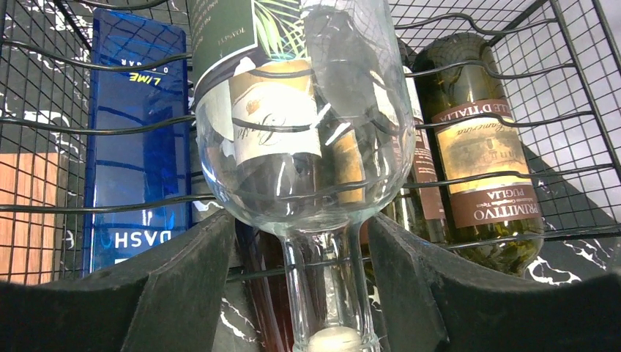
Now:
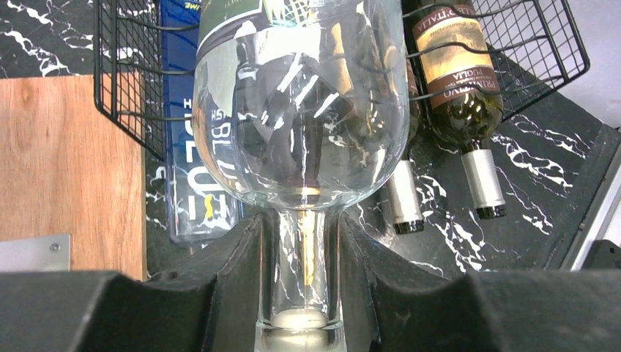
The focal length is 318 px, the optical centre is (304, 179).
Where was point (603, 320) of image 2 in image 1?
on the gripper
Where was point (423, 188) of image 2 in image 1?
hidden
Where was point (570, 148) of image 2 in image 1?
[590, 257]
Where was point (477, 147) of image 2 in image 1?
hidden
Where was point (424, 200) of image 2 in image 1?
hidden
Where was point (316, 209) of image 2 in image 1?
moved
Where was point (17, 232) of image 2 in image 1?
out of view
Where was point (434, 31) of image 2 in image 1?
[463, 129]
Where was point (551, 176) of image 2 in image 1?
hidden
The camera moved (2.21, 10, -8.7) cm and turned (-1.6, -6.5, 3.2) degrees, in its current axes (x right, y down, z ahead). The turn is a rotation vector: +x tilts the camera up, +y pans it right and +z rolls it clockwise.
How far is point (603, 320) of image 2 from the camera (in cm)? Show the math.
Match in image 1: it moves with the camera, so can't triangulate
Estimated depth ≈ 3.1 cm
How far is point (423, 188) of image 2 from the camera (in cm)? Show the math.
Match in image 1: hidden, so can't triangulate
Estimated depth ≈ 36.8 cm
